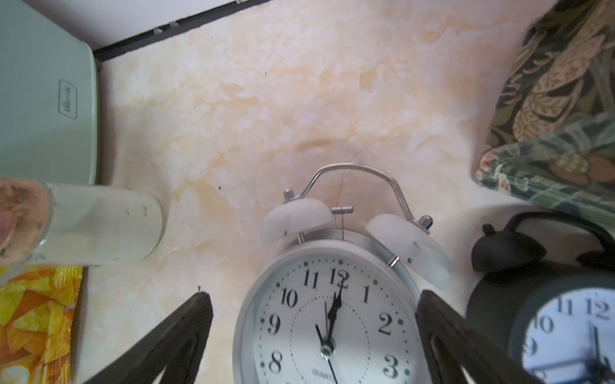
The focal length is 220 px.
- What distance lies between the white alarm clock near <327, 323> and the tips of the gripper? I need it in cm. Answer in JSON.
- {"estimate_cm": 2.6}
